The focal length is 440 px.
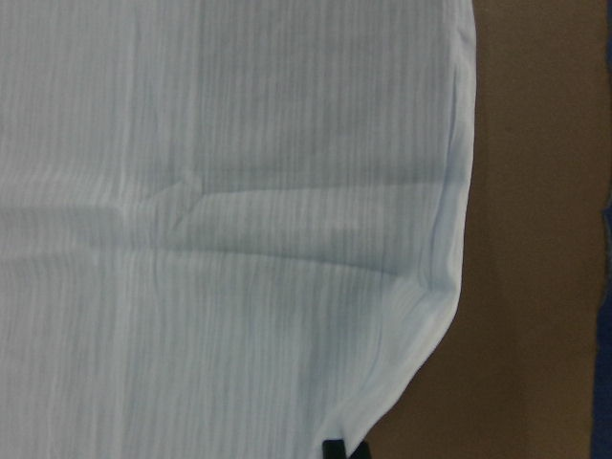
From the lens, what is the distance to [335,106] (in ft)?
0.66

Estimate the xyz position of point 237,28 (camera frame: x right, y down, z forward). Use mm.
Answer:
(-33, -94, 207)

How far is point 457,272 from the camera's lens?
0.19 meters

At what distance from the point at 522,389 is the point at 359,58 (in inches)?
6.32

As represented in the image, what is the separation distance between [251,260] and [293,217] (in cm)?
2.8

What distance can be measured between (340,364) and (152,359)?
0.292 ft

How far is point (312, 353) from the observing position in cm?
19.9

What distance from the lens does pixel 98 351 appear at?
8.36 inches

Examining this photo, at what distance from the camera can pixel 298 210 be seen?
20.1 centimetres

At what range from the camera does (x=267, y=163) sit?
0.20 meters

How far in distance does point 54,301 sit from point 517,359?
0.707 feet

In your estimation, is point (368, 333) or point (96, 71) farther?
point (96, 71)

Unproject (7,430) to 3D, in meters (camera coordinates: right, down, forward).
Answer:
(-0.149, 0.100, 0.217)

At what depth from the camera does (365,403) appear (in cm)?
18.1

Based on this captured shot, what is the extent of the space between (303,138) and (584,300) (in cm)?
13.9

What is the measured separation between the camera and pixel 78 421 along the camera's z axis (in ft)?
0.70

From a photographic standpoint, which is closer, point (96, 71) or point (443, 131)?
point (443, 131)

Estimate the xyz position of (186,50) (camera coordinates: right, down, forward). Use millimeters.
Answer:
(-57, -85, 211)

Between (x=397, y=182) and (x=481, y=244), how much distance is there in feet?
0.15

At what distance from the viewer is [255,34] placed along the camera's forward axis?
0.21 meters
